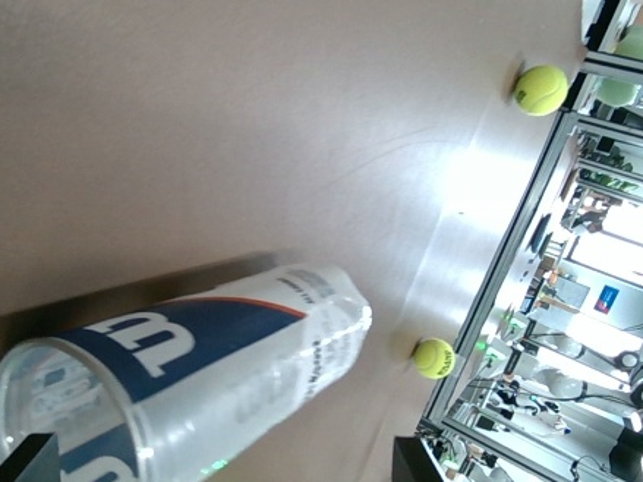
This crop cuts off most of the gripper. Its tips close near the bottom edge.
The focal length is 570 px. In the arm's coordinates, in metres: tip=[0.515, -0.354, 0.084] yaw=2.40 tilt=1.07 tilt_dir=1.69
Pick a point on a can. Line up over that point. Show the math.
Can: at (150, 394)
Spot straight below the gripper: (123, 400)
Error right in the picture ≈ 0.008 m
Error up in the picture ≈ -0.005 m
Picture right, in the arm's axes = (cos(yaw), sin(yaw)) = (cos(2.40), sin(2.40)) = (-0.737, 0.675)
Picture up, in the arm's axes = (-sin(yaw), cos(yaw)) = (-0.675, -0.737)
Move = error right × picture right + error up × picture up = 0.008 × (-0.737, 0.675) + (-0.005) × (-0.675, -0.737) = (-0.003, 0.009) m
New position = tip + move = (0.515, -0.354) + (-0.003, 0.009) = (0.512, -0.345) m
Length of the move = √((-0.003)² + 0.009²) = 0.009 m
Lined up already (within 0.02 m)? 0.009 < 0.02, so yes
